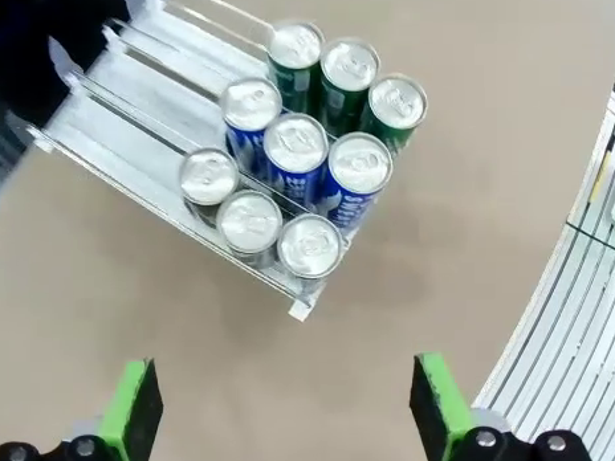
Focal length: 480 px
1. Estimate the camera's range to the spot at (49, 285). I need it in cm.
48.5 cm, roughly.
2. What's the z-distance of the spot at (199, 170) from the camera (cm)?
Depth: 39.1 cm.
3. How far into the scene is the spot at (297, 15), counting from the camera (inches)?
The spot at (297, 15) sits about 22.2 in away.
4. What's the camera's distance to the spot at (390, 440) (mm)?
Somewhere near 474 mm.
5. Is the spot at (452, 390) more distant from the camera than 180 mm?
No.
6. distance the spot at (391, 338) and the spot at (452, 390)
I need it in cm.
About 38.4 cm.
